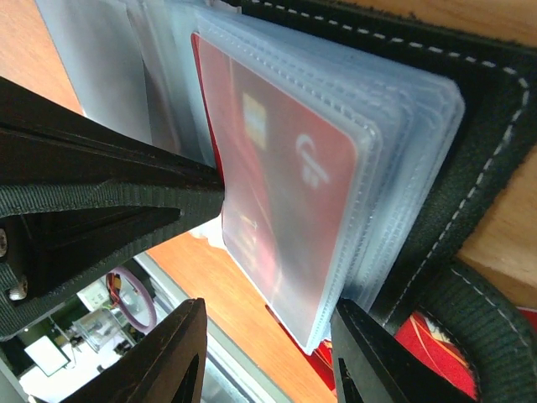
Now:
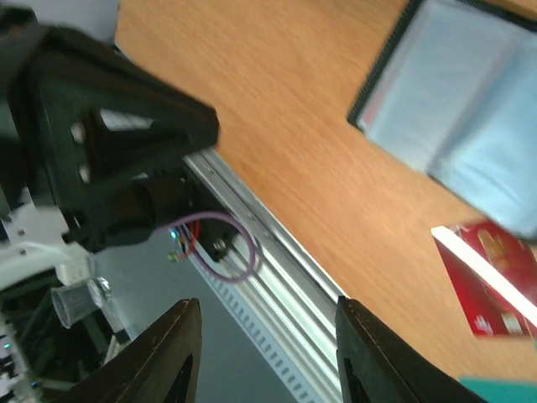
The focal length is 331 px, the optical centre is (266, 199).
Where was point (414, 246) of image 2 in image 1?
[261, 317]
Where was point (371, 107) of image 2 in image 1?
hidden
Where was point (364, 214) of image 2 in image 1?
[206, 273]
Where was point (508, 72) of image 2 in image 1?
[177, 84]
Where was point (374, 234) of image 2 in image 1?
[225, 296]
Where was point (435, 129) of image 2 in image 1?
hidden
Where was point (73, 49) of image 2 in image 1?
moved
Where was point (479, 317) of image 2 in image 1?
out of view
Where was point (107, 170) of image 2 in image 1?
moved
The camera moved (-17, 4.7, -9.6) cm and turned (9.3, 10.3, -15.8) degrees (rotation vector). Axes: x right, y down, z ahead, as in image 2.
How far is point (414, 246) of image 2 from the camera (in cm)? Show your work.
Same point in image 1: (261, 317)
Lens distortion: small
Corrected for the turn = (261, 317) rotated by (-9.3, -10.3, 15.8) degrees = (155, 371)
Disparity in x = 155 - 414 = -259 px
Pixels from centre = 155 - 266 = -111 px
Depth = (focal length * move right - pixels from centre * move ahead) / disparity = (331 * (-17) - (-111) * (-9.6)) / (-259) = (-5627 - 1065.6) / (-259) = -6692.6 / (-259) = 25.8 cm
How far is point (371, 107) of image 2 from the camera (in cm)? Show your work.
Same point in image 1: hidden, so can't triangulate
Depth ~ 24.6 cm
